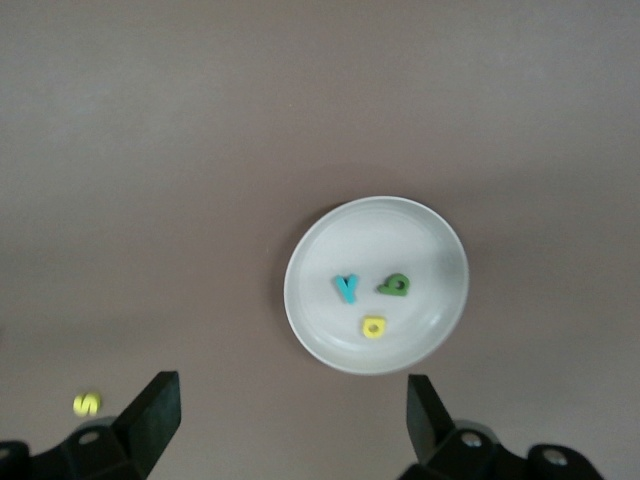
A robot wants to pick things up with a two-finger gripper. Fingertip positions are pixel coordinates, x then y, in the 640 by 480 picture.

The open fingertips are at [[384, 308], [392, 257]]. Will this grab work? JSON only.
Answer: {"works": true}

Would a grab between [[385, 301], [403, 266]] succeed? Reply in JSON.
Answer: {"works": true}

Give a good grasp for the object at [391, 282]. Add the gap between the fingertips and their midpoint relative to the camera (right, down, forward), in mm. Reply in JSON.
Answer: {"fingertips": [[387, 303], [399, 262]], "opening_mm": 49, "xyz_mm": [79, 46, 430]}

